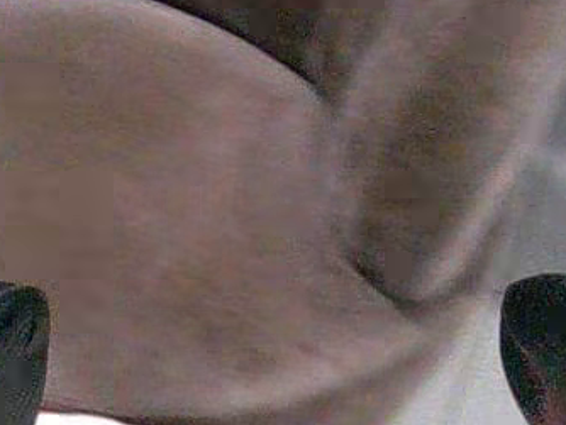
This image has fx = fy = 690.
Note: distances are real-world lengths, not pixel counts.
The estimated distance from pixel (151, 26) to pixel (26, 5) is 6.1 in.
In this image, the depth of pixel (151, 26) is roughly 31.9 in.
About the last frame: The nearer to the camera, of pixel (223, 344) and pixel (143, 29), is pixel (223, 344).
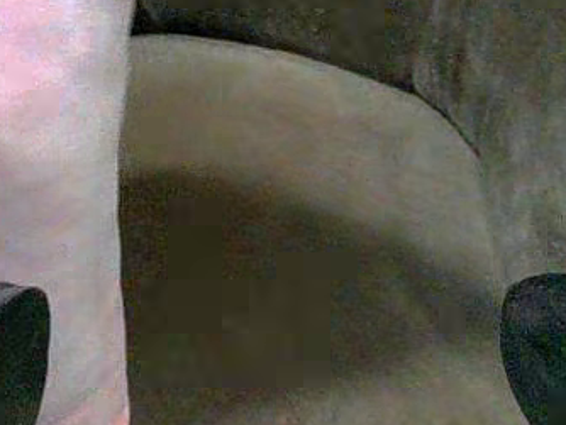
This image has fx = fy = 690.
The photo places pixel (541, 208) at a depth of 16.8 in.
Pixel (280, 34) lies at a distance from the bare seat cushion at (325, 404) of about 14.6 in.
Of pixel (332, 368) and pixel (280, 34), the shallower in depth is pixel (332, 368).
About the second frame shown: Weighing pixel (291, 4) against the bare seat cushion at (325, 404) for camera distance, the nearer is the bare seat cushion at (325, 404).
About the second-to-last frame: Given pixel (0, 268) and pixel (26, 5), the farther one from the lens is pixel (26, 5).
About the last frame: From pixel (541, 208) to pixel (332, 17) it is 11.4 in.
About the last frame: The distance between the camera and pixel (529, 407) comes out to 4.0 in.
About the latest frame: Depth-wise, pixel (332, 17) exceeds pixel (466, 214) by 4.0 in.
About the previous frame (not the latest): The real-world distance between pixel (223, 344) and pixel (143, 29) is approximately 17.3 in.
